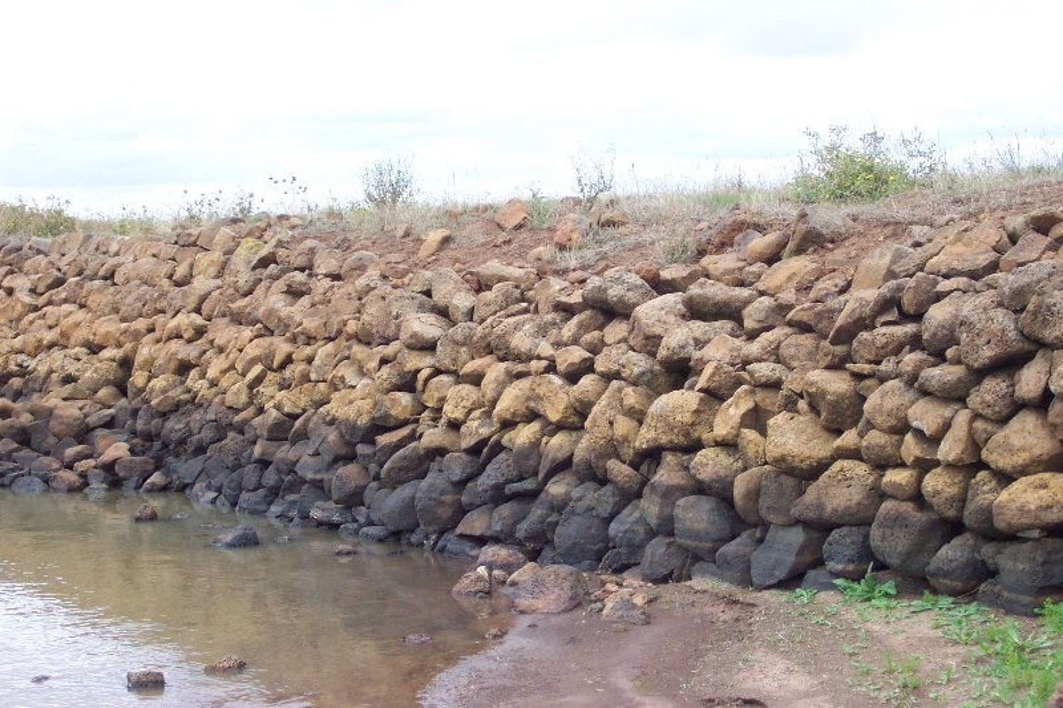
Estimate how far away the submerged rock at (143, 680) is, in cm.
727.3
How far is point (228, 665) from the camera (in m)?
7.578
